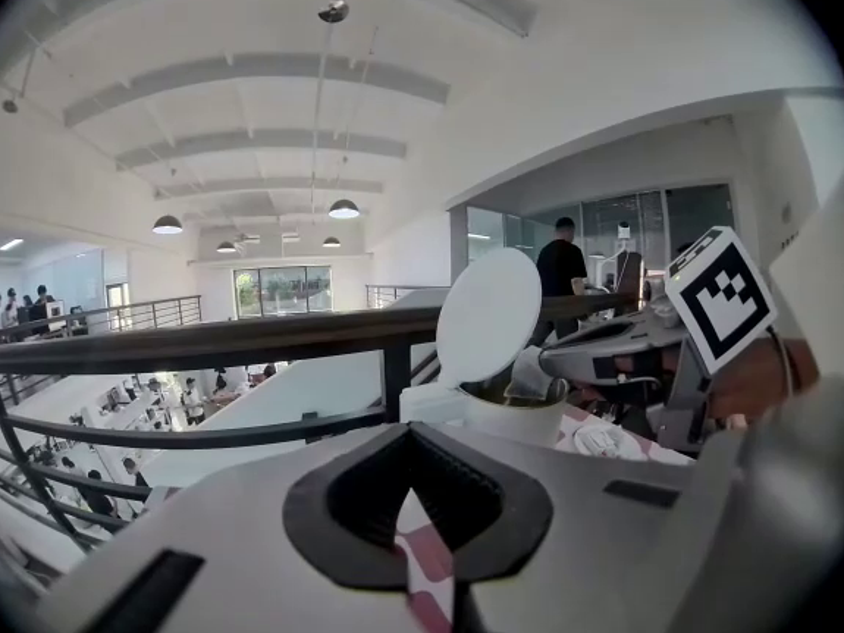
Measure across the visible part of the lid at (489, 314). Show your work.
Physical size: about 13.2 cm
Opposite edges: (454, 385), (520, 253)
Size in the image = sqrt((520 - 454)^2 + (385 - 253)^2) = 148 px
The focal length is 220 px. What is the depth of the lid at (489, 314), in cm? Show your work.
Depth = focal length * physical size / size in the image = 220 * 13.2 / 148 = 19.6 cm
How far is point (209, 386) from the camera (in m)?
5.462
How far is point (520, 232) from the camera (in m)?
3.833
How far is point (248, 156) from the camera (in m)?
3.145
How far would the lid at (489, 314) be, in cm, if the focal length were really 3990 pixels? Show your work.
Depth = focal length * physical size / size in the image = 3990 * 13.2 / 148 = 355.9 cm
